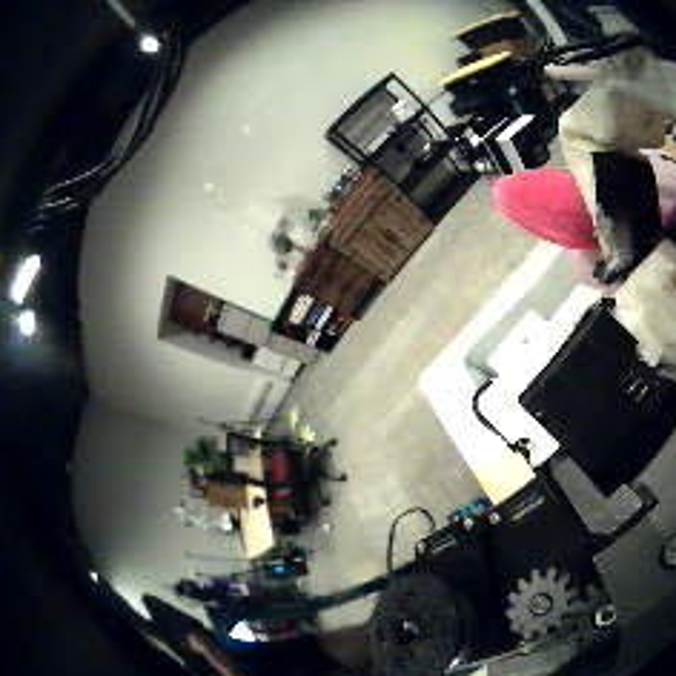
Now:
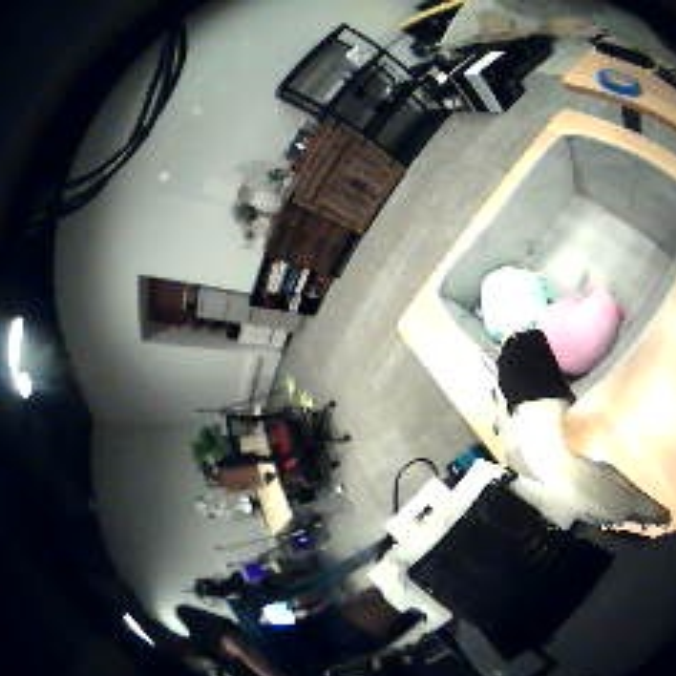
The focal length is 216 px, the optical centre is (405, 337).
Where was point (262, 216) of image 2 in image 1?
[296, 250]
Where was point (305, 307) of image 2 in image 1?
[322, 343]
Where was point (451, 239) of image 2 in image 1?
[471, 298]
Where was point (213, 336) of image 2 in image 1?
[228, 351]
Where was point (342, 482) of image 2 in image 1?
[331, 521]
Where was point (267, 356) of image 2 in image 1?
[277, 383]
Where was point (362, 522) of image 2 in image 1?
[344, 564]
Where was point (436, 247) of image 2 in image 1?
[456, 304]
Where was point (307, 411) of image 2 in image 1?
[307, 444]
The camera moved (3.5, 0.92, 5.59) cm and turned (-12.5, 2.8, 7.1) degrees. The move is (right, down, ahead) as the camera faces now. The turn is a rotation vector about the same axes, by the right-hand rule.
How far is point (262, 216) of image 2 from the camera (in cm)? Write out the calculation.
Same point in image 1: (296, 250)
Lens distortion: too large to triangulate
Depth ≈ 169.0 cm
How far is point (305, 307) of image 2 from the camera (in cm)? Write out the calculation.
Same point in image 1: (322, 343)
Lens distortion: small
Without the rotation = (322, 343) rotated by (12.5, -2.8, -7.1) degrees = (307, 306)
Shift in x = 307 - 305 = 2 px, too small to triangulate
Depth ≈ 255.8 cm
